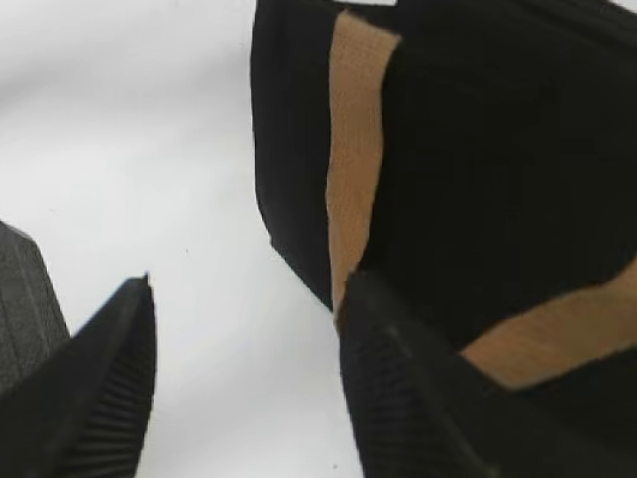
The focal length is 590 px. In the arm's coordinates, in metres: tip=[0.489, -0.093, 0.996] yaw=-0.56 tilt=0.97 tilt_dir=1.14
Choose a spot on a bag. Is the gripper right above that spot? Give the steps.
Bag: at (494, 126)
Spot straight below the gripper: (323, 462)
Gap right in the image ≈ 0.080 m
Gap up in the image ≈ 0.093 m
Image right, in the arm's axes = (cos(yaw), sin(yaw)) = (cos(-0.56), sin(-0.56)) = (0.847, -0.531)
Image up, in the arm's axes = (-sin(yaw), cos(yaw)) = (0.531, 0.847)
Move = gap right × image right + gap up × image up = 0.080 × (0.847, -0.531) + 0.093 × (0.531, 0.847) = (0.117, 0.036) m
New position = tip + move = (0.489, -0.093) + (0.117, 0.036) = (0.606, -0.057) m
Distance to move = √(0.117² + 0.036²) = 0.122 m
Lined up (within 0.02 m)? 0.122 ≥ 0.02, so no
